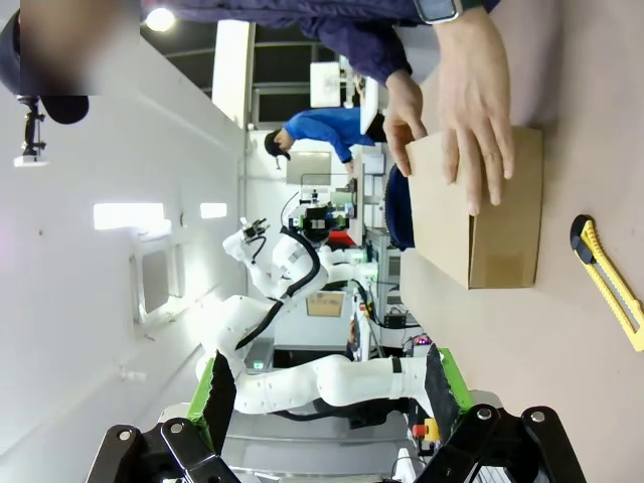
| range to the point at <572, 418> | 27.4 cm |
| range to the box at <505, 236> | 37.1 cm |
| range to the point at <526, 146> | 34.8 cm |
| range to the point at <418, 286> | 93.1 cm |
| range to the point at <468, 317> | 58.5 cm |
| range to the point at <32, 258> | 150.3 cm |
